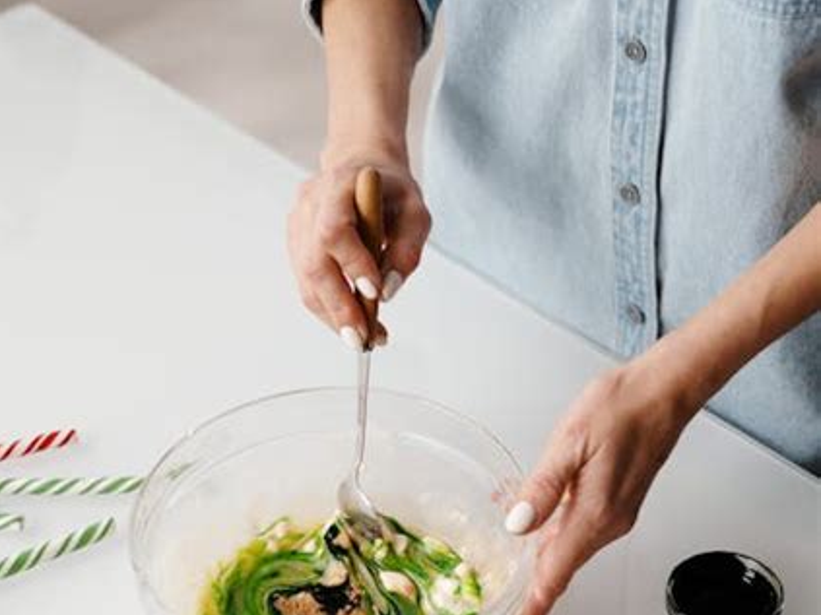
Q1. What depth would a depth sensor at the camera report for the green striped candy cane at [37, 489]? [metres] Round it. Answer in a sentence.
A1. I'd estimate 1.5 m.

